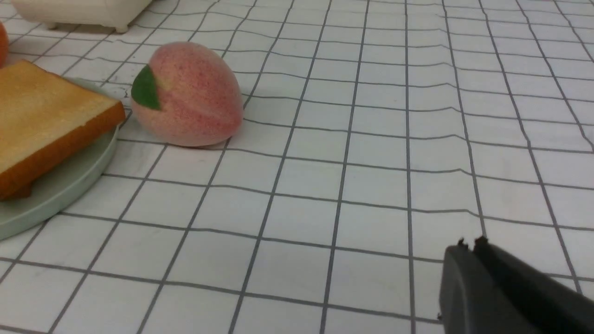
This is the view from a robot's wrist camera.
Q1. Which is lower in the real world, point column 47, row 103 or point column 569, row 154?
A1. Point column 569, row 154

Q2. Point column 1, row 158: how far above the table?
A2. 4.0cm

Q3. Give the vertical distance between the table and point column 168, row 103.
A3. 5.2cm

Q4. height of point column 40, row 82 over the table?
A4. 4.0cm

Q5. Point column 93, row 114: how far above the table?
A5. 3.8cm

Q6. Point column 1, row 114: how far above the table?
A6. 4.1cm

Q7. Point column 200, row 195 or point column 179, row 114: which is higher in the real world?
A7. Point column 179, row 114

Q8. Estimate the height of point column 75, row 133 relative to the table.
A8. 3.6cm

